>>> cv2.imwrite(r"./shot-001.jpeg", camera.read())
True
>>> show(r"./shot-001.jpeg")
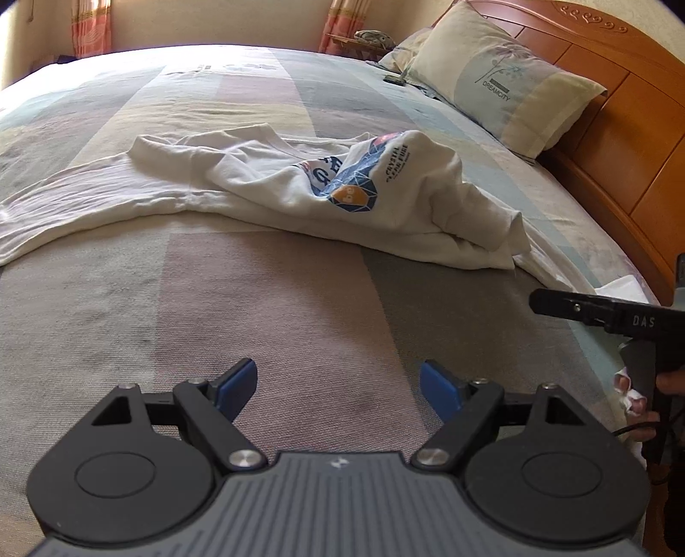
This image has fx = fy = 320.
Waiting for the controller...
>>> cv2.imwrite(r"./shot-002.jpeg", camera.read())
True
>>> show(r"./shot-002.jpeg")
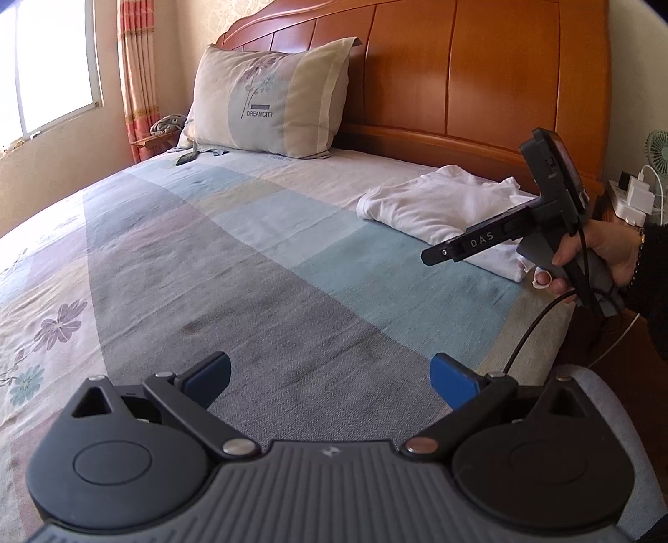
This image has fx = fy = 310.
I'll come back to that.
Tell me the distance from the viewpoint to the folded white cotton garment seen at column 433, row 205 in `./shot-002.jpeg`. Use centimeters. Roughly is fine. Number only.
41
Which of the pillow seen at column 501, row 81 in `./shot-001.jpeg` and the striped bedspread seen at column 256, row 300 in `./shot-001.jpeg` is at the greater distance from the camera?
pillow
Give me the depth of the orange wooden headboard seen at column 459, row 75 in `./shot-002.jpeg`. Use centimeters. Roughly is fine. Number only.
55
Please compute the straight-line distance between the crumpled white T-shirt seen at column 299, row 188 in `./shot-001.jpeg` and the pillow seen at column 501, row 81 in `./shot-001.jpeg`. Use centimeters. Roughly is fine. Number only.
82
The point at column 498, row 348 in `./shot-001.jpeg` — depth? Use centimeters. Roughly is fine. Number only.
26
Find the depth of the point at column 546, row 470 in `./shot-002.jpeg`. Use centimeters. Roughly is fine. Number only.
4
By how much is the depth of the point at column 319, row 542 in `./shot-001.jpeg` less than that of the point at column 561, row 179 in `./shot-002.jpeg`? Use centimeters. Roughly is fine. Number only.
14
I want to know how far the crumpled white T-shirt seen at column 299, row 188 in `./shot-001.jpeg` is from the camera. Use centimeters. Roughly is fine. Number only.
27
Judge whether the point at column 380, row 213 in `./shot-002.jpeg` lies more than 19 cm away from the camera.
yes
